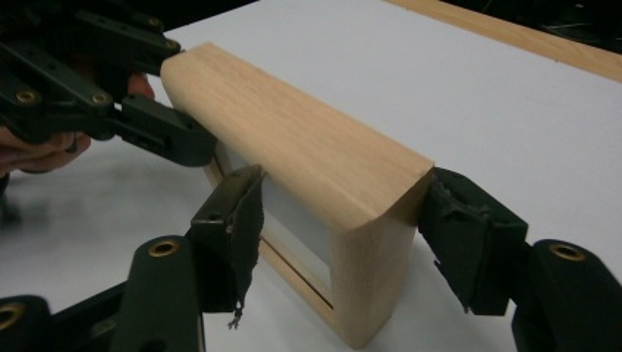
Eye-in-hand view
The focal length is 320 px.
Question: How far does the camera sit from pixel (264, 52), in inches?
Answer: I'd say 15.5 in.

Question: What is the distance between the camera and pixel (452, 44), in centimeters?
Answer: Approximately 36.6 cm.

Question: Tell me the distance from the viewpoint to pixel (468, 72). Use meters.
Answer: I'd estimate 0.324 m.

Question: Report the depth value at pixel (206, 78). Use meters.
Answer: Around 0.136 m.

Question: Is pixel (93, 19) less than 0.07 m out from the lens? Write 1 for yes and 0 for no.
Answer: 0

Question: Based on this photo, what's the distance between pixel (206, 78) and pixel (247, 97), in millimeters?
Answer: My estimate is 33 mm.

